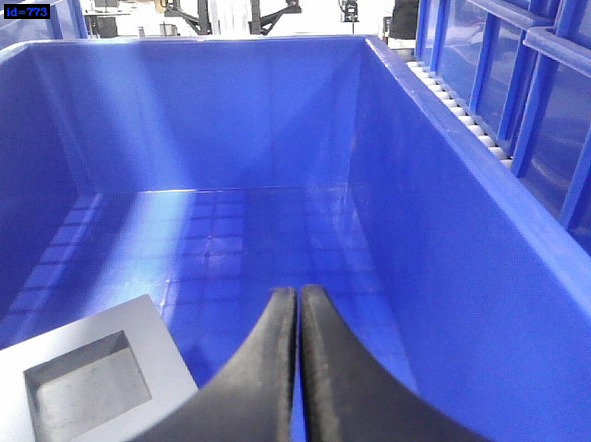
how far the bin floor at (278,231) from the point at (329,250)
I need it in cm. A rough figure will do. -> 6
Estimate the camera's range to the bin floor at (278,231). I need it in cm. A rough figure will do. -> 46
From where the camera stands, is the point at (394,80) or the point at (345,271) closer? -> point at (394,80)
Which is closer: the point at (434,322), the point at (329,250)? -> point at (434,322)
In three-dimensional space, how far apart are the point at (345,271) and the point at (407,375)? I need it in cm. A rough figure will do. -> 12
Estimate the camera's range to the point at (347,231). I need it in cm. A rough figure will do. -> 45
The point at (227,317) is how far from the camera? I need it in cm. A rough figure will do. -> 36
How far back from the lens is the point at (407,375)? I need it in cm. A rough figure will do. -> 31
